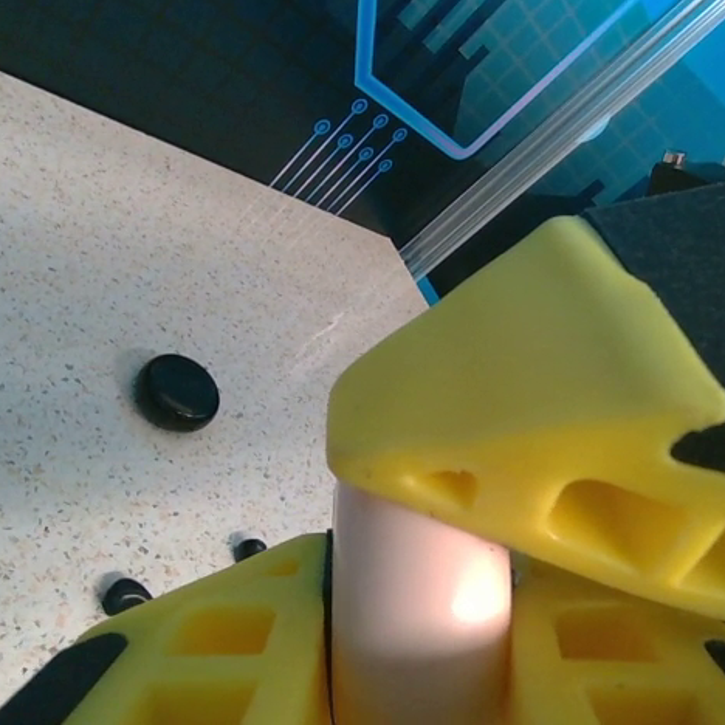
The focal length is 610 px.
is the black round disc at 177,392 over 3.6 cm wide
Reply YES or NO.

YES

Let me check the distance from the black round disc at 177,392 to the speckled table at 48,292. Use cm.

9.2 cm

